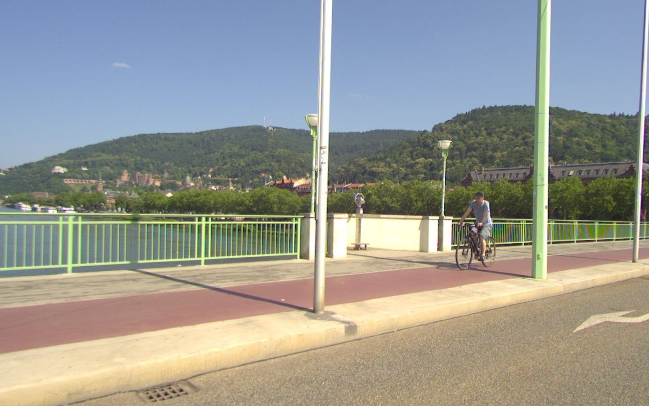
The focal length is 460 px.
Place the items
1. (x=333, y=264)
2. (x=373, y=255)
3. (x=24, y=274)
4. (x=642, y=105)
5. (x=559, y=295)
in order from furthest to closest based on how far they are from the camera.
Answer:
(x=642, y=105) → (x=373, y=255) → (x=333, y=264) → (x=559, y=295) → (x=24, y=274)

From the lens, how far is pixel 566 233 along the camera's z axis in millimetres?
20736

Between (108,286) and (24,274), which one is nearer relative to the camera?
(108,286)

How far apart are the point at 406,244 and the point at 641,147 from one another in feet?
24.4

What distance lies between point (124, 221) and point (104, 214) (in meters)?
0.37

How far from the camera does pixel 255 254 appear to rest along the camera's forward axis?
10.7m

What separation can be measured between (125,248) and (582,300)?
857 cm

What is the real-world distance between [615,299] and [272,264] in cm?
679

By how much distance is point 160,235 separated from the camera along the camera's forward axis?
9361 millimetres

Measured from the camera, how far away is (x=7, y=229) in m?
7.73

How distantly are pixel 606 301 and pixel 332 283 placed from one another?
16.1 feet

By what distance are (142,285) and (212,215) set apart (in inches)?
114

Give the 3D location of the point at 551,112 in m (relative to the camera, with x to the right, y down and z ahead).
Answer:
(4.86, -1.86, 9.80)

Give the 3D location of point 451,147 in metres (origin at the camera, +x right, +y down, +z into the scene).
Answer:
(4.11, -1.71, 14.85)

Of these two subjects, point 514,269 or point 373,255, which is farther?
point 373,255

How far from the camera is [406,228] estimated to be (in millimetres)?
14540

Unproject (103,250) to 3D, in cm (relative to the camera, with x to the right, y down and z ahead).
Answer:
(-411, 86, 880)

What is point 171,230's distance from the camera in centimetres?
954

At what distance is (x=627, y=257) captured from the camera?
14.2 m

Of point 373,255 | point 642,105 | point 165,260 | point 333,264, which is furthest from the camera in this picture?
point 642,105

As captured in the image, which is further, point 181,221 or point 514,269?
point 514,269

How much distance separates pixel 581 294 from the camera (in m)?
8.85

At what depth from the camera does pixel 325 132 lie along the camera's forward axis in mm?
6037
